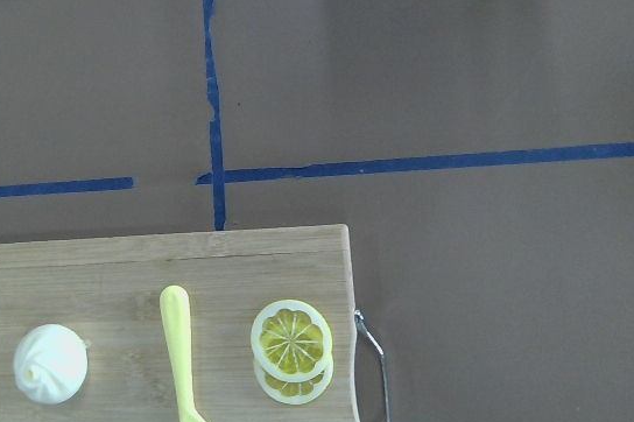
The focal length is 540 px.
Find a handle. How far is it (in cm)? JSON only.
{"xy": [173, 301], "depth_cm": 40.8}
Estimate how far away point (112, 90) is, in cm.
45.2
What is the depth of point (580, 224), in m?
0.379
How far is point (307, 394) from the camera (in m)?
0.390
